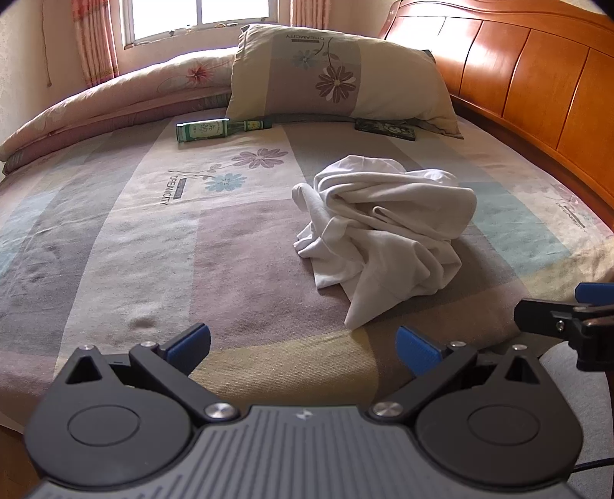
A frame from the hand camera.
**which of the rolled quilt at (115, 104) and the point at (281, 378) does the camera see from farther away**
rolled quilt at (115, 104)

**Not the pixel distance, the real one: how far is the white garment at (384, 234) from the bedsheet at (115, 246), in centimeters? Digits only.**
35.9

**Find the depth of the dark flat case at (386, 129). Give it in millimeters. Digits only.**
666

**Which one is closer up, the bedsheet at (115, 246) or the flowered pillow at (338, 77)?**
bedsheet

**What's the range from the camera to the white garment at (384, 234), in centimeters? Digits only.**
24.7

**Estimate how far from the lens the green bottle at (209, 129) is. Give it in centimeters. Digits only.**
62.8

